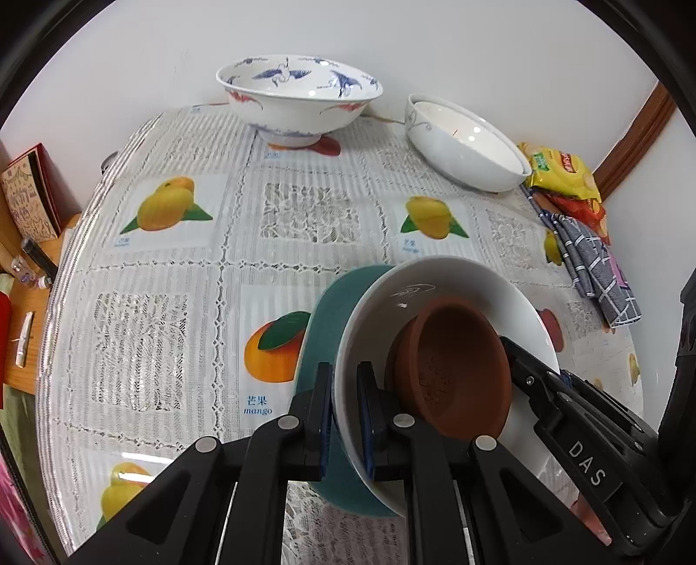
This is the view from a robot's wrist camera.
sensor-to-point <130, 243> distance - 6.4 inches
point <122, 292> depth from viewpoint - 5.8 inches
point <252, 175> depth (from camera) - 8.8 inches
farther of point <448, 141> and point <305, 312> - point <448, 141>
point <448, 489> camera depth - 2.0 inches
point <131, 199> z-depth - 7.1 inches
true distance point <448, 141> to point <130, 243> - 12.7 inches
